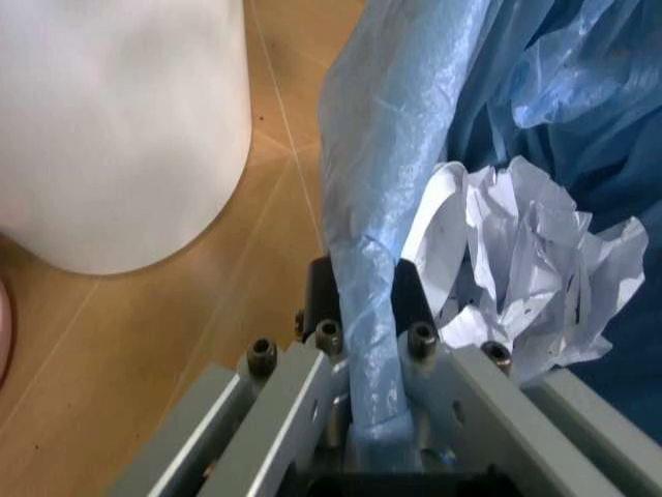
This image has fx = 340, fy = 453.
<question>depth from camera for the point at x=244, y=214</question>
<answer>Approx. 44.2 cm</answer>
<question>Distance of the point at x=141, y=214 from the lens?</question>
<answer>Approx. 33.5 cm</answer>
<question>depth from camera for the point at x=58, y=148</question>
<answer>Approx. 24.6 cm</answer>
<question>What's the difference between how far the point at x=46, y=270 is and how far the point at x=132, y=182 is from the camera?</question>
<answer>Approx. 8.8 cm</answer>
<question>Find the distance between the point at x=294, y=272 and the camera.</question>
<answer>Approx. 42.4 cm</answer>
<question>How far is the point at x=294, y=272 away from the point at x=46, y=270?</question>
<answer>Approx. 29.3 cm</answer>
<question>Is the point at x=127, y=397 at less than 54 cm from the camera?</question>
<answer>Yep</answer>
